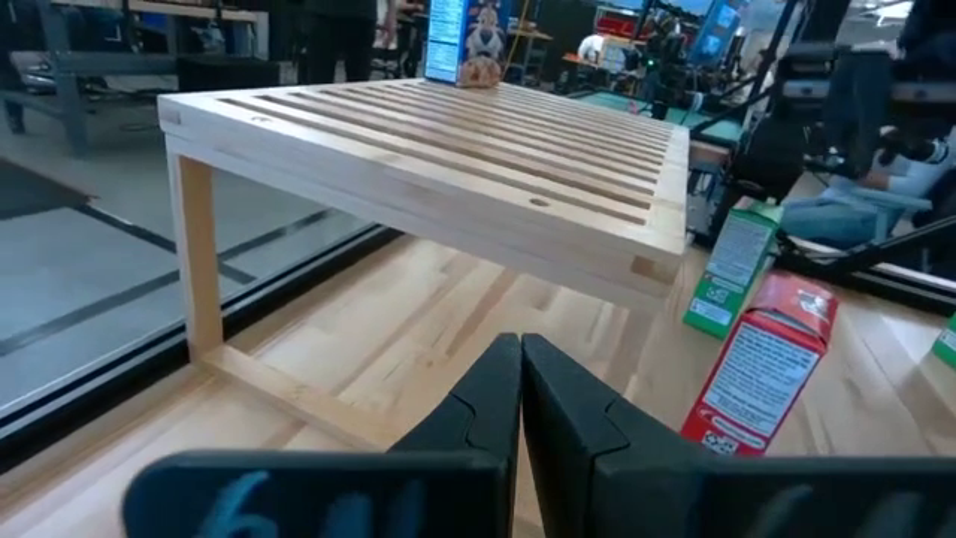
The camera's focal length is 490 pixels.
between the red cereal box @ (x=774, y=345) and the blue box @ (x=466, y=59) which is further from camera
the blue box
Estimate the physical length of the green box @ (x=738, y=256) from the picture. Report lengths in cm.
12.9 cm
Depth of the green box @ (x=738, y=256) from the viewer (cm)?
42.7 cm
